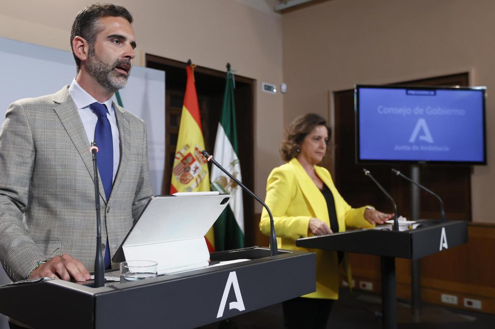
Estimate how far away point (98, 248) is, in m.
0.986
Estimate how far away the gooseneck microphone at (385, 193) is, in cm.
237.1
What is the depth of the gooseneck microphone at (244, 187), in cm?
136.4
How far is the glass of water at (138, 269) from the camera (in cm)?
103.2
